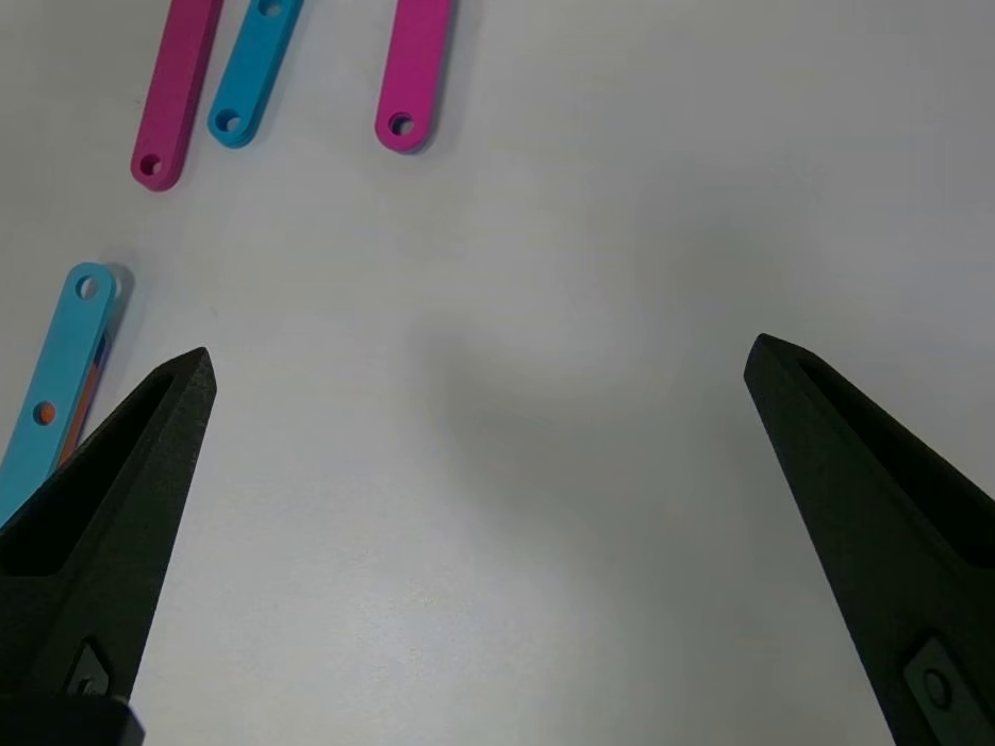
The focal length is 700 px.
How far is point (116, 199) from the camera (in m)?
0.28
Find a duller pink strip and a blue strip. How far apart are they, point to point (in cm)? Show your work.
Duller pink strip: pixel (415, 62), depth ~ 25.4 cm
Blue strip: pixel (245, 102), depth ~ 26.7 cm
Offset in the image plane ~ 6.7 cm
Depth offset = 26.7 - 25.4 = 1.3 cm
Straight-line distance = sqrt(offset in the image plane**2 + depth offset**2) = sqrt(6.7**2 + 1.3**2) = 6.8 cm
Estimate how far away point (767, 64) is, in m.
0.25
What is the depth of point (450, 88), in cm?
26.4
